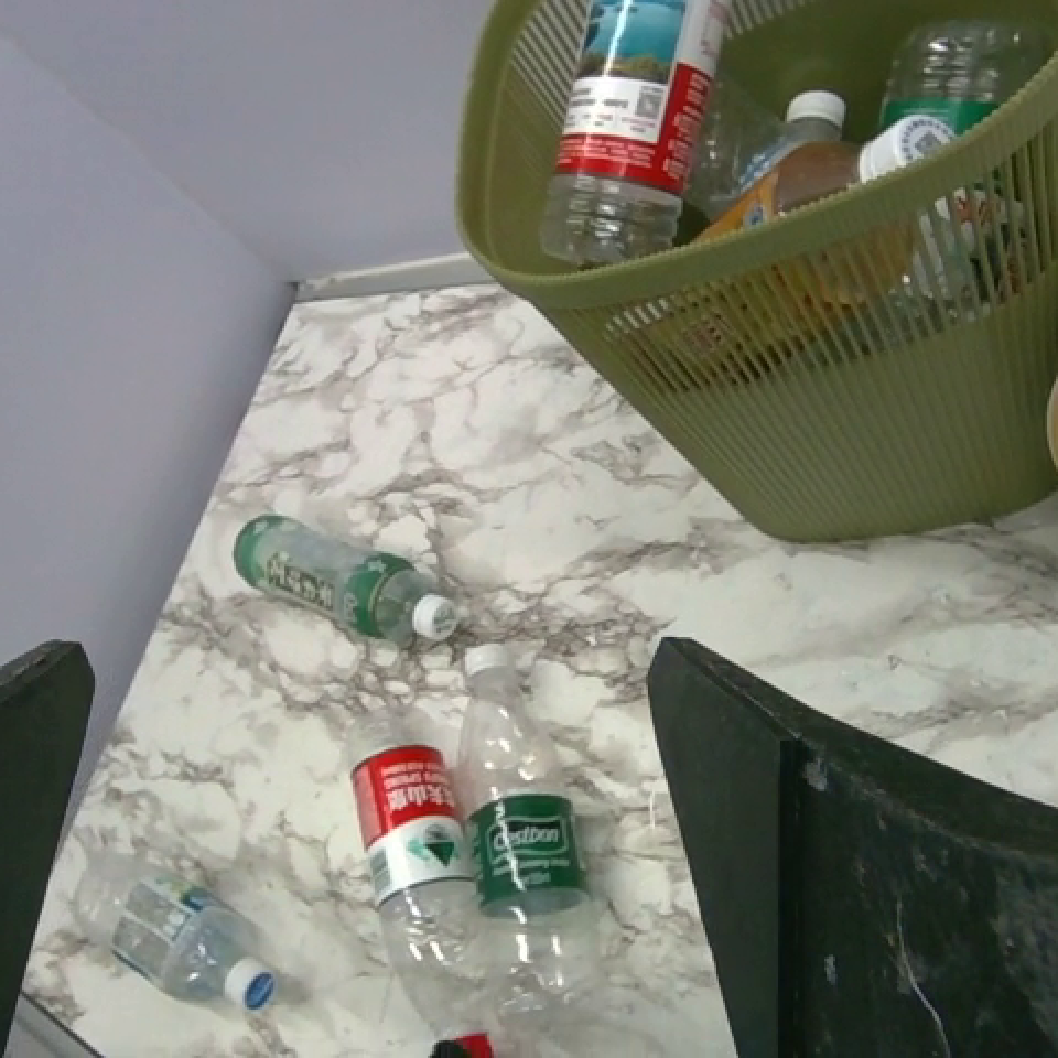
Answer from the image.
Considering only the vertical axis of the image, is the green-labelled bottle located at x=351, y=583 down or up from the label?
down
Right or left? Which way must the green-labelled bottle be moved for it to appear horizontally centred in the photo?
right
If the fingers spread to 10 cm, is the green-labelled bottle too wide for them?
nope
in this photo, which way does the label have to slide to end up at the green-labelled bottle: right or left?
left
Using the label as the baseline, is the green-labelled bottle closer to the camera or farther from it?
farther
